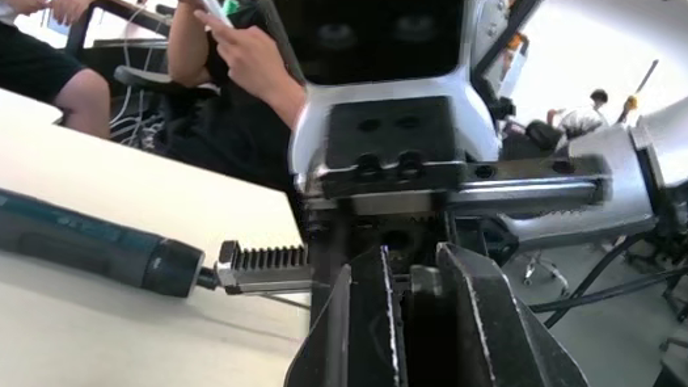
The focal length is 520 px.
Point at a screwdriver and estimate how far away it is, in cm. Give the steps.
Location: (3, 219)
Opposite edges: (74, 268), (89, 217)
Apparent size = sqrt((89 - 74)^2 + (268 - 217)^2) = 53 px
True size: about 3.6 cm
Distance = focal length * true size / apparent size = 520 * 3.6 / 53 = 35.3 cm
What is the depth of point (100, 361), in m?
0.29
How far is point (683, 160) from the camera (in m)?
0.28
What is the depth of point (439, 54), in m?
0.13
